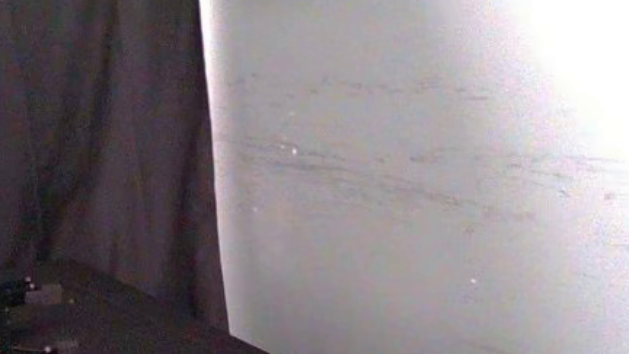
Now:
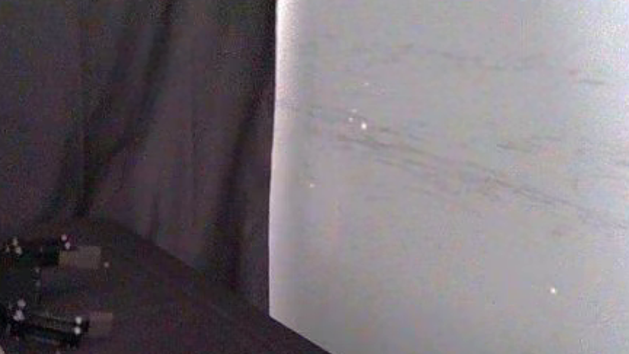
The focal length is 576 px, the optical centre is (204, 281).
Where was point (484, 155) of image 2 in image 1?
[398, 168]
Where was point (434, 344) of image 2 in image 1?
[380, 342]
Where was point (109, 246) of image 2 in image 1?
[71, 283]
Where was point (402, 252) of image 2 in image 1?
[341, 262]
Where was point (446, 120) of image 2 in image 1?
[363, 141]
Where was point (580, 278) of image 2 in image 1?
[492, 268]
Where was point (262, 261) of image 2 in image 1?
[217, 284]
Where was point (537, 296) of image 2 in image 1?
[460, 287]
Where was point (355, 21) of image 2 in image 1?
[275, 60]
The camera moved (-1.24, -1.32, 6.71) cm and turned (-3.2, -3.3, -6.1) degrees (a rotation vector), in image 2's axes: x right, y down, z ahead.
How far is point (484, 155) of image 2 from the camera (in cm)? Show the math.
Match in image 1: (398, 168)
Lens distortion: small
With the camera's turn undone = (398, 168) rotated by (3.2, 3.3, 6.1) degrees = (451, 155)
Shift in x = 451 − 484 = -33 px
Pixels from centre = 451 − 204 = 247 px
Depth = (focal length × move right − pixels from centre × move ahead) ÷ shift = (576 × (-1.24) − 247 × 6.71) ÷ (-33) = (-714.24 − 1657.37) ÷ (-33) = -2371.61 ÷ (-33) = 71.9 cm
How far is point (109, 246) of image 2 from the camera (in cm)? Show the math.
Match in image 1: (71, 283)
Lens distortion: small
With the camera's turn undone = (71, 283) rotated by (3.2, 3.3, 6.1) degrees = (107, 239)
Shift in y = 239 − 246 = -7 px, too small to triangulate
Depth by eye ≈ 82.9 cm
